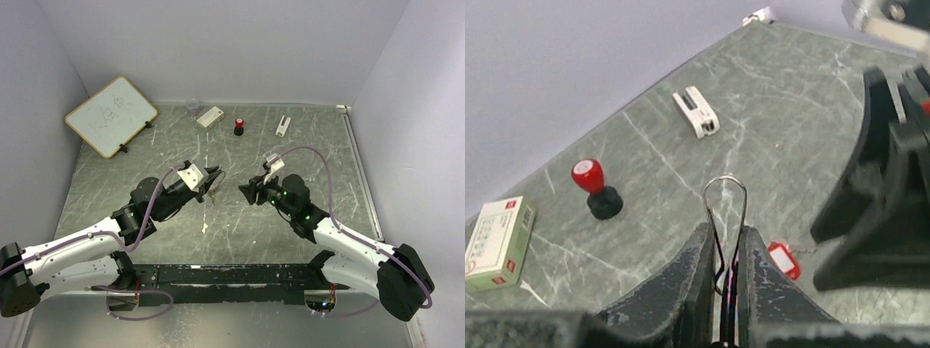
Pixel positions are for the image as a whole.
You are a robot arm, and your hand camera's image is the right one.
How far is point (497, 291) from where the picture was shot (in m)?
0.552

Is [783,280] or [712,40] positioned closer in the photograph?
[783,280]

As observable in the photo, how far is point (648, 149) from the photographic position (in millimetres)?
670

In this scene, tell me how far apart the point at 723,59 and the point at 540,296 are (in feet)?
1.594

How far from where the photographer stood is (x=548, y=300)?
1.712ft

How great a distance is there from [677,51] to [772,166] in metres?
0.343

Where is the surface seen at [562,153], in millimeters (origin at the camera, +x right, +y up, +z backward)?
(-200, 30, -713)

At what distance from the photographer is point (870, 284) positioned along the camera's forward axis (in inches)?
10.01

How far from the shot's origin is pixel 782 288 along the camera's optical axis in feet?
0.295

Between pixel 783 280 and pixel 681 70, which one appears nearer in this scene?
pixel 783 280

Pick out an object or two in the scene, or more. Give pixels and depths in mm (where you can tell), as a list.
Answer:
- red-topped black knob [595, 191]: 570 mm
- small box [498, 241]: 558 mm
- thin silver keyring [727, 204]
- white clip [696, 114]: 659 mm
- red-headed key tag [783, 257]

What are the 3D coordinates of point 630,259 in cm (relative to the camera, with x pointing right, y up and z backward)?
(-7.6, -9.8, -53.3)

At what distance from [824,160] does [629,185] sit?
25.9cm

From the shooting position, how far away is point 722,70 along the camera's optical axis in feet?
2.548

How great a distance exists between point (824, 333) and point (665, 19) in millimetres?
794

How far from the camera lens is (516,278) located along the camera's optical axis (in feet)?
1.802

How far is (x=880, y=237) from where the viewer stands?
231 millimetres

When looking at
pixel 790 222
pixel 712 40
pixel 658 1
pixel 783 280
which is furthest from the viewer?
pixel 712 40
